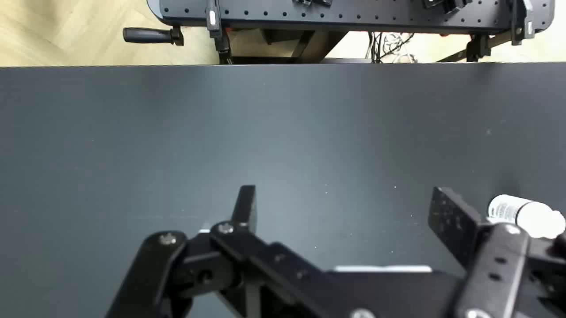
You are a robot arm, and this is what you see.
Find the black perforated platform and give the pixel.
(353, 13)
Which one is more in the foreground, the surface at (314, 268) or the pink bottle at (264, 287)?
This image doesn't seem to have a pink bottle in it.
